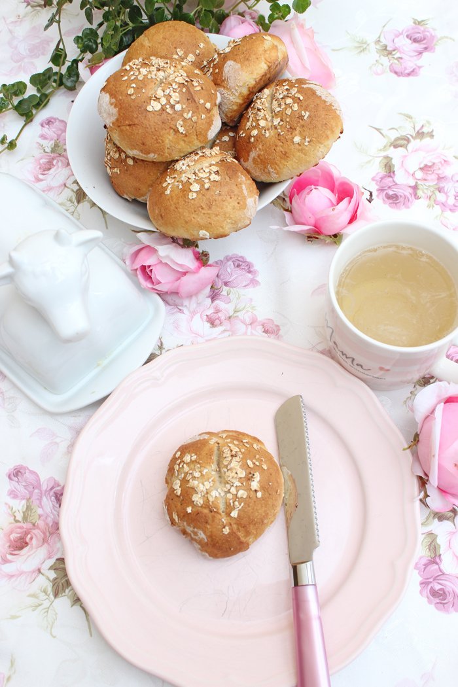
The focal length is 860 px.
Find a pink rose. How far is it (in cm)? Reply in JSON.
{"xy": [169, 265], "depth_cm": 66.0}
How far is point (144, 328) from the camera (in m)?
0.676
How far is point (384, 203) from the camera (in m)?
0.711
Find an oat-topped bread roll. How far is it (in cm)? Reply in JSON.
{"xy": [223, 492], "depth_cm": 60.3}
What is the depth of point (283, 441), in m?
0.636
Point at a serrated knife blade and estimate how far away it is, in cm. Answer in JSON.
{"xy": [297, 479], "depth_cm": 62.0}
